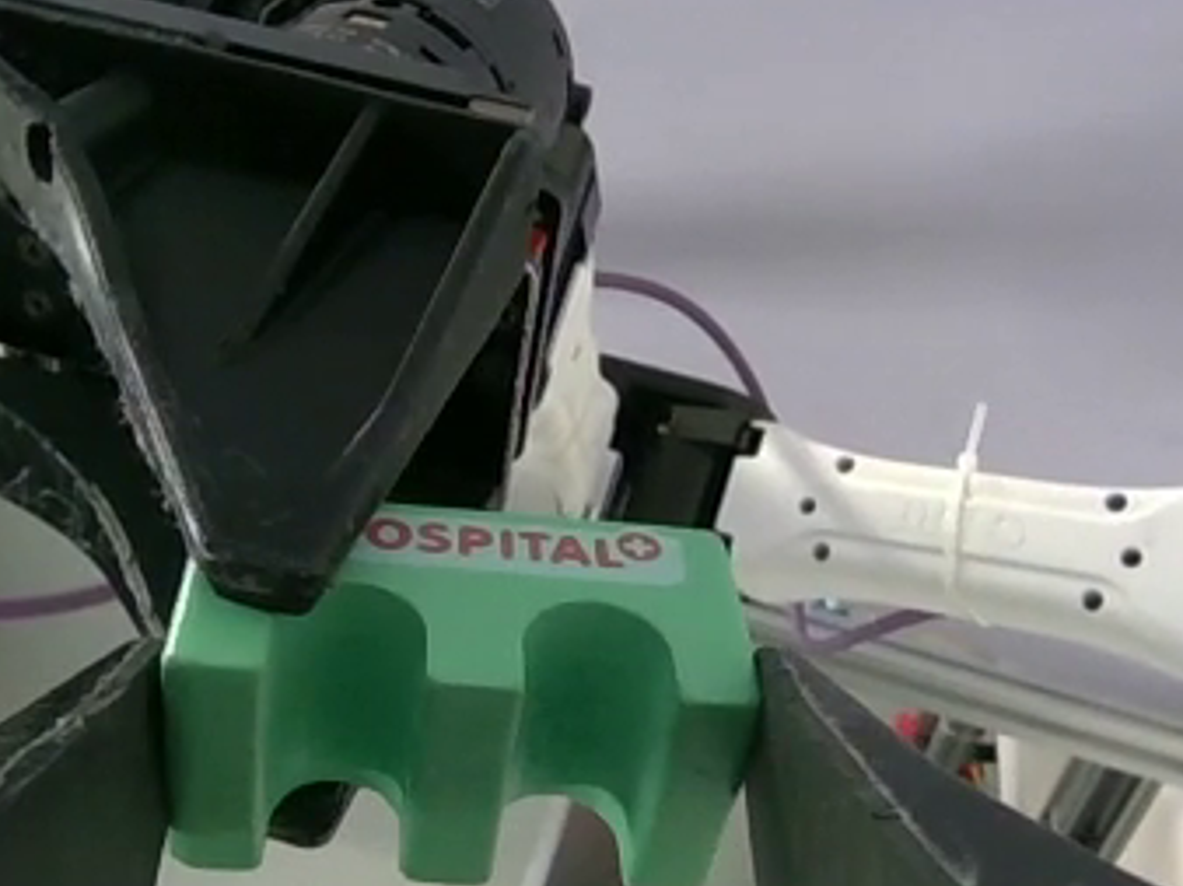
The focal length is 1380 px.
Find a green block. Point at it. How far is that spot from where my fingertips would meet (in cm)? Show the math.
Where the fingertips would meet: pixel (459, 677), depth ≈ 14.9 cm
Green block: pixel (488, 660), depth ≈ 13.2 cm
Forward = object depth - fingertip depth = 13.2 - 14.9 = -1.7 cm
Right of the fingertips ≈ 0.3 cm
Down from the fingertips ≈ -0.4 cm
Straight-line distance = √(forward² + right² + down²) = √((-1.7)² + 0.3² + (-0.4)²) = 1.8 cm
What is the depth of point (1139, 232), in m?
0.700
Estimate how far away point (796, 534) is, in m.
0.528
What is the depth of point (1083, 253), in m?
0.712
